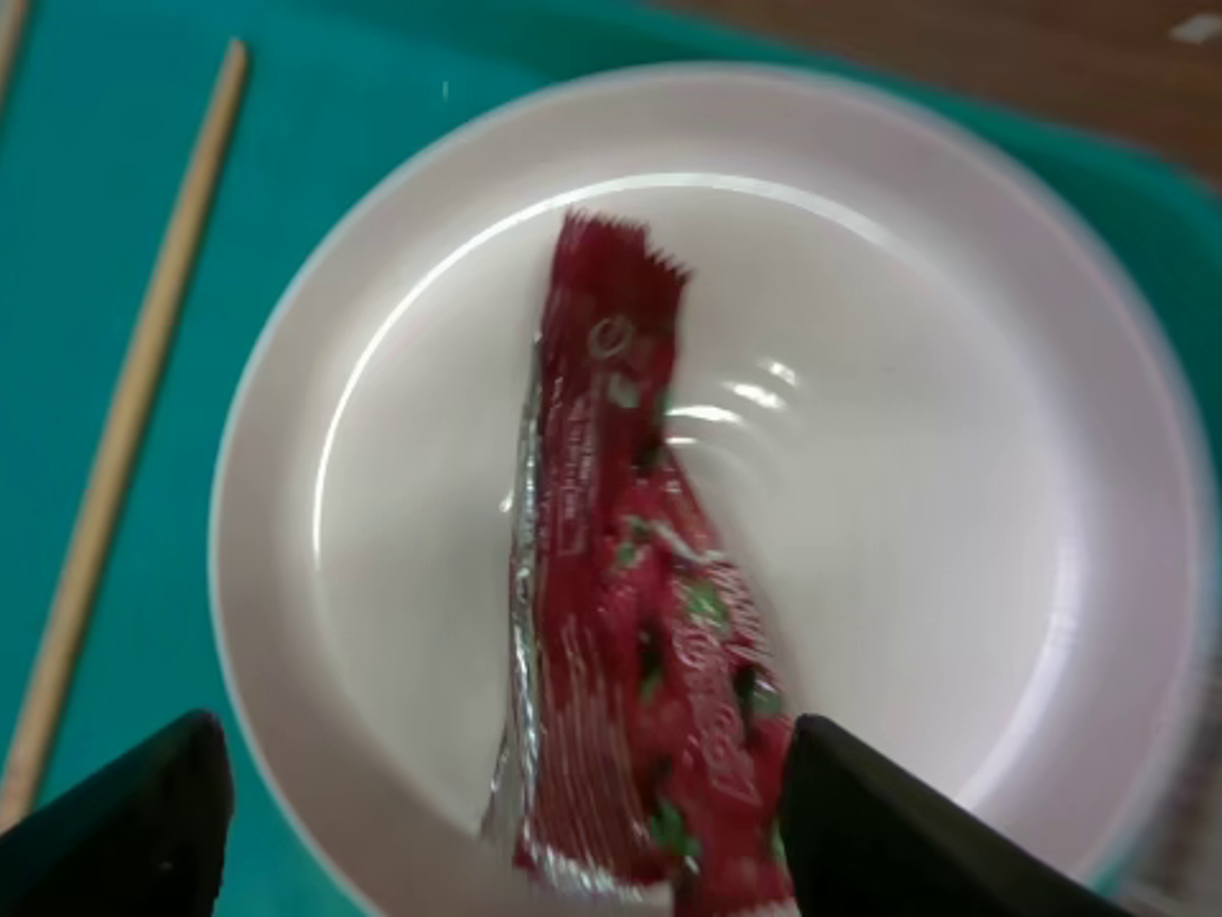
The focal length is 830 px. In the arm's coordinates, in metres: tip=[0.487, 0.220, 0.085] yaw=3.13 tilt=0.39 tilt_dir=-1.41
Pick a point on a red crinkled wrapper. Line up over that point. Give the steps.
Red crinkled wrapper: pixel (637, 788)
Going straight down, the gripper lands at: (529, 613)
Error right in the image: about 0.022 m
Error up in the image: about -0.035 m
Image right, in the arm's axes = (cos(yaw), sin(yaw)) = (cos(3.13), sin(3.13)) = (-1.000, 0.012)
Image up, in the arm's axes = (-sin(yaw), cos(yaw)) = (-0.012, -1.000)
Move = error right * image right + error up * image up = 0.022 * (-1.000, 0.012) + (-0.035) * (-0.012, -1.000) = (-0.022, 0.035) m
Target = tip + move = (0.487, 0.220) + (-0.022, 0.035) = (0.465, 0.255) m
Distance to move = sqrt((-0.022)^2 + 0.035^2) = 0.041 m
Lined up before moving (within 0.02 m)? 0.041 >= 0.02, so no
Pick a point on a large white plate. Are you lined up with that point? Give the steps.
Large white plate: pixel (935, 424)
Going straight down, the gripper lands at: (529, 613)
Error right in the image: about 0.080 m
Error up in the image: about 0.039 m
Image right, in the arm's axes = (cos(yaw), sin(yaw)) = (cos(3.13), sin(3.13)) = (-1.000, 0.012)
Image up, in the arm's axes = (-sin(yaw), cos(yaw)) = (-0.012, -1.000)
Move = error right * image right + error up * image up = 0.080 * (-1.000, 0.012) + 0.039 * (-0.012, -1.000) = (-0.080, -0.038) m
Target = tip + move = (0.487, 0.220) + (-0.080, -0.038) = (0.407, 0.182) m
Distance to move = sqrt((-0.080)^2 + (-0.038)^2) = 0.089 m
Lined up (within 0.02 m)? 0.089 >= 0.02, so no
